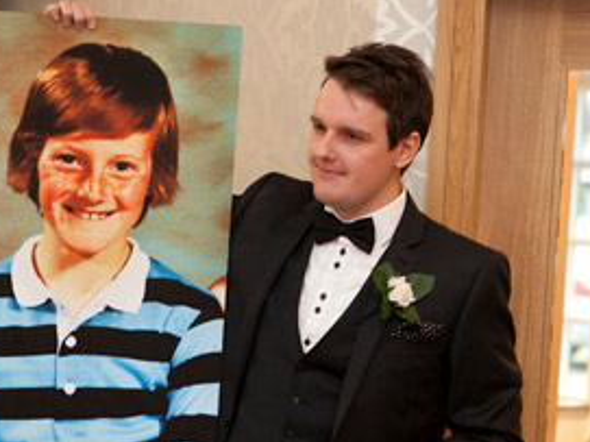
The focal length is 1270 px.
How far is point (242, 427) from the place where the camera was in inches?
87.0

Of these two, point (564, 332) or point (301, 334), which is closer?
point (301, 334)

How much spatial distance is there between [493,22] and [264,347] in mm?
953

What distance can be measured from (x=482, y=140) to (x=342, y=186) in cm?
65

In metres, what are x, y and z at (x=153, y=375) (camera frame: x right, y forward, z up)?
(-0.25, 2.22, -0.27)

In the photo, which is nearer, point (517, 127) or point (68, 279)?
point (68, 279)

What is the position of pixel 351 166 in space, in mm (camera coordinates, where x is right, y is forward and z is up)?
(96, 2148, 92)

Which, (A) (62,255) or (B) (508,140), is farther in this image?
(B) (508,140)

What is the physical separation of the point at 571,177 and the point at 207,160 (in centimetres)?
87

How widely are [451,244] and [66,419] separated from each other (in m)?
0.74

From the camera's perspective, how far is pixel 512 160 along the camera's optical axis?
8.93 feet

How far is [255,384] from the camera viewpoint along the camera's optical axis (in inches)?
87.1

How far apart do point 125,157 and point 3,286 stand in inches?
12.3

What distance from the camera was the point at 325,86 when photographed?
2.21 metres

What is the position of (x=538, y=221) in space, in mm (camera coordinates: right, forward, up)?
(523, 2710, 0)

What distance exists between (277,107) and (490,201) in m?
0.60

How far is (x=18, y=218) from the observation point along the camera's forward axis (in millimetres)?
2253

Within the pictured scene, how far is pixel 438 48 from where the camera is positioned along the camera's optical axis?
8.73 feet

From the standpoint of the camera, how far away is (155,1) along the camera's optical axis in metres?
3.34

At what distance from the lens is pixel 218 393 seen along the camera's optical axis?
2204 millimetres

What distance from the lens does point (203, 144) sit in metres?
2.27
